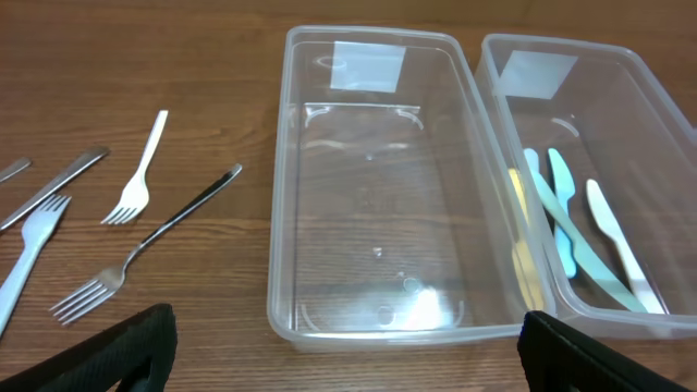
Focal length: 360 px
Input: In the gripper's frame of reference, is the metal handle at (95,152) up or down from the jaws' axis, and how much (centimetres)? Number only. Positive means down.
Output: 5.0
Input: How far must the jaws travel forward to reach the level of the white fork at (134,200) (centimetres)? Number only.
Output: 23.8
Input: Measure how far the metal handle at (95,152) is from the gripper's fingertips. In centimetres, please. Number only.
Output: 39.5
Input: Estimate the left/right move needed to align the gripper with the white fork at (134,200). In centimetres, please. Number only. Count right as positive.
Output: -21.2
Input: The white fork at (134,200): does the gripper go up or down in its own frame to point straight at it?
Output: down
